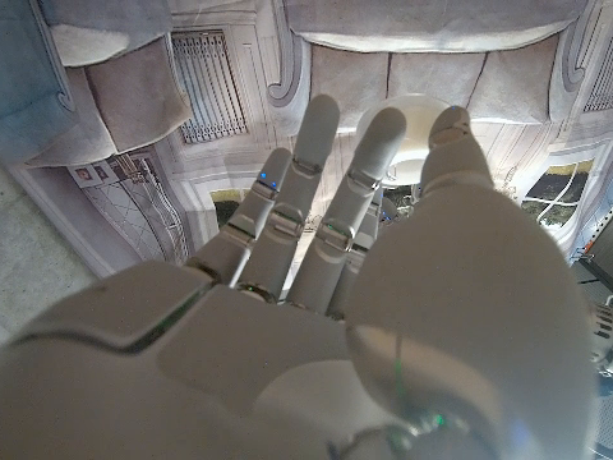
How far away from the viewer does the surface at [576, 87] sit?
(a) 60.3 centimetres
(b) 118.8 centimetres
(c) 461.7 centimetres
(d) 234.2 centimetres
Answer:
a
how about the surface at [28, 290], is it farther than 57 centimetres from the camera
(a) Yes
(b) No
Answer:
a
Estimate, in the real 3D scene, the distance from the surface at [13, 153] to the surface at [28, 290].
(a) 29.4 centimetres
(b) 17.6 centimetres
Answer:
a
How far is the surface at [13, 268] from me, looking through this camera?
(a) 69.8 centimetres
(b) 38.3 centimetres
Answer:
a
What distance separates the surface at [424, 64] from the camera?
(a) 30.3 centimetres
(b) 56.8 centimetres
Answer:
b
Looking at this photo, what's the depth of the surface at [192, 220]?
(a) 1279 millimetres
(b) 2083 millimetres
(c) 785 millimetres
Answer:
c
